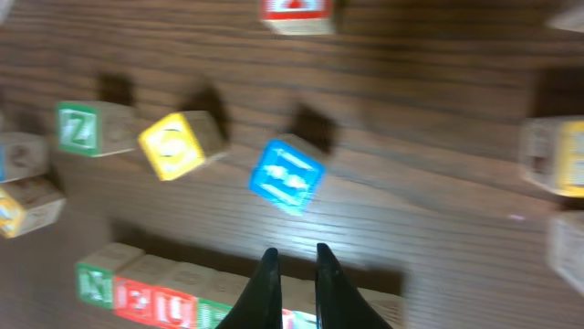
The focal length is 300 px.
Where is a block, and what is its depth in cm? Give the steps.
Pixel: (181, 142)
Edge pixels: (148, 159), (216, 125)
Span in the image = sqrt((216 - 148)^2 + (159 - 125)^2) = 76 px
Actual span: about 4.3 cm
Distance = focal length * actual span / span in the image = 300 * 4.3 / 76 = 17.0 cm
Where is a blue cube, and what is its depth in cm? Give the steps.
Pixel: (288, 173)
Edge pixels: (261, 158), (316, 188)
Span in the image = sqrt((316 - 261)^2 + (188 - 158)^2) = 63 px
Actual span: about 3.1 cm
Distance = focal length * actual span / span in the image = 300 * 3.1 / 63 = 14.8 cm
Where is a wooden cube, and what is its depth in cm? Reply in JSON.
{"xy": [98, 268], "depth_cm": 19.4}
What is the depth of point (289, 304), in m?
0.167
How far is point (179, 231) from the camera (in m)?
0.208
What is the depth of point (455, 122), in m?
0.150
